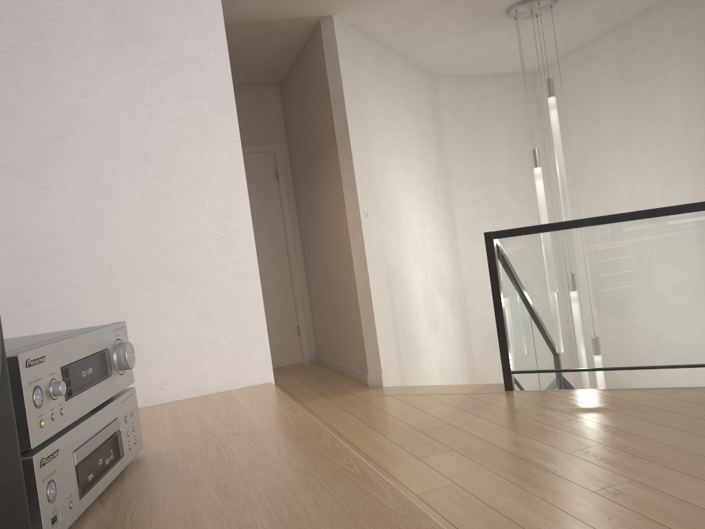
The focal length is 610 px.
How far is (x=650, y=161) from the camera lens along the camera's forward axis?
17.8 ft

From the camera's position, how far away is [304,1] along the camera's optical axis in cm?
409

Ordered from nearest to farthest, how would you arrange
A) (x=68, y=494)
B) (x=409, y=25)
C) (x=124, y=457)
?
(x=68, y=494) → (x=124, y=457) → (x=409, y=25)

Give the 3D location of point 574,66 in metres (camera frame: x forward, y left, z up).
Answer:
(6.16, -2.24, 2.00)

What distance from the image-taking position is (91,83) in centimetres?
109

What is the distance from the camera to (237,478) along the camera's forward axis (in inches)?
25.7

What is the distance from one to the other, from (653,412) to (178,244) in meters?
2.72

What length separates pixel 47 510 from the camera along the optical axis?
525 millimetres

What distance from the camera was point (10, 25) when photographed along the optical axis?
1053 millimetres

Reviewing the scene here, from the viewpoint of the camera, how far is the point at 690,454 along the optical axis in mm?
2431

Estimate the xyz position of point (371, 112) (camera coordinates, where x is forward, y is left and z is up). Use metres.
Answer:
(4.79, -0.15, 1.19)

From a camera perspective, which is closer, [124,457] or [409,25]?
[124,457]

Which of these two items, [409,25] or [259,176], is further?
[259,176]

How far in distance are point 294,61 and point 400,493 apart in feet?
16.8

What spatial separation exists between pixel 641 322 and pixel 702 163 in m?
2.19

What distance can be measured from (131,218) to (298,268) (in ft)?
15.7

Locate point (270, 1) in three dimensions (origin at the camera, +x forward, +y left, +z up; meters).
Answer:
(4.01, 0.54, 1.73)

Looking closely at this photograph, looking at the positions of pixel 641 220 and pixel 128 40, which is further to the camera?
pixel 641 220

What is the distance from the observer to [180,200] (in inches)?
44.6

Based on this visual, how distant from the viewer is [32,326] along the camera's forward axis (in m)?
1.05

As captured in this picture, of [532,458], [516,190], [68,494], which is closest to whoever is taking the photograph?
[68,494]

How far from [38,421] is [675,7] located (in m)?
5.74

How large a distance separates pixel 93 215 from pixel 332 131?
3552 mm
